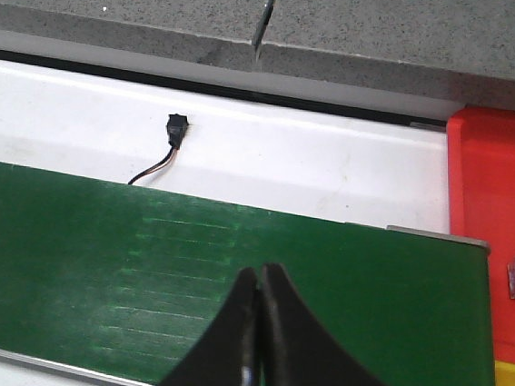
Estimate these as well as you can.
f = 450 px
- Left of the end effector or right of it, where's the red plastic tray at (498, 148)?
= right
- What is the distance between the camera and the red plastic tray? I need it in metres. Digits only.
= 0.480
